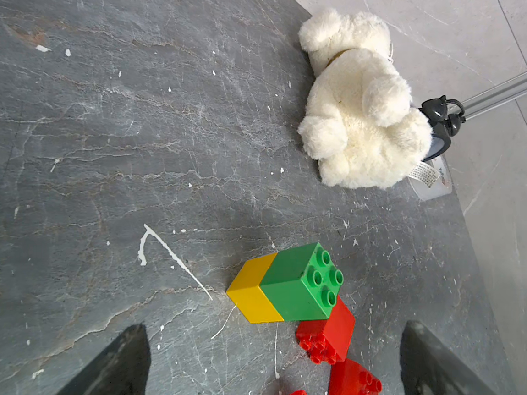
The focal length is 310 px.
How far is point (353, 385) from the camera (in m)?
0.264
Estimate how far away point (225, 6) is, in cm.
35.5
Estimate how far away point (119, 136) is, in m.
0.217
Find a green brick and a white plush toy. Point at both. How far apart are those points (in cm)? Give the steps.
Green brick: pixel (301, 282), depth ≈ 18.7 cm
White plush toy: pixel (365, 133), depth ≈ 35.0 cm
Difference in the image plane ≈ 13.5 cm
Depth difference = 35.0 - 18.7 = 16.3 cm
Total distance = √(difference in the image plane² + depth difference²) = √(13.5² + 16.3²) = 21.2 cm
